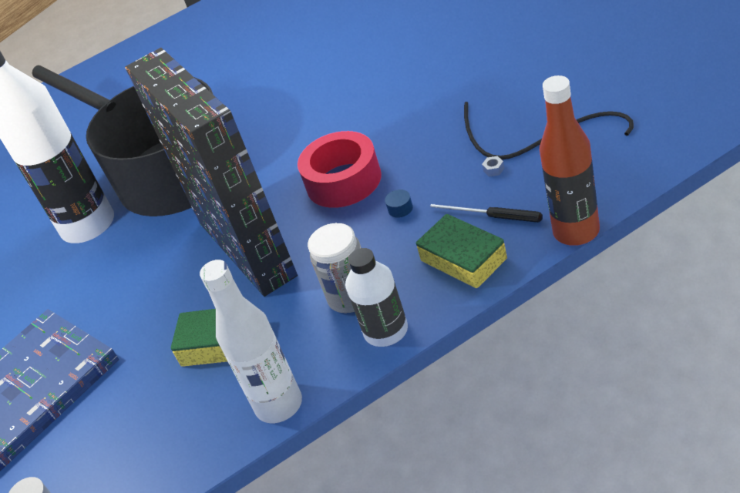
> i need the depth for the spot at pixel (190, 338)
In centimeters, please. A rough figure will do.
130
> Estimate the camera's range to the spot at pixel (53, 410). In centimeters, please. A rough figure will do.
130
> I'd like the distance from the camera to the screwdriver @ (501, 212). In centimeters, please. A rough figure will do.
137
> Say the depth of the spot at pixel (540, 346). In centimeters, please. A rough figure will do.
241
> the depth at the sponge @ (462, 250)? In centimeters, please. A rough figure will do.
130
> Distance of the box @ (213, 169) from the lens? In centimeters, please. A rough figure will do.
123
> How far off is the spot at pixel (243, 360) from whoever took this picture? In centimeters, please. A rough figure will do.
114
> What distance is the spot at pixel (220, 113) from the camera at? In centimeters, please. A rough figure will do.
120
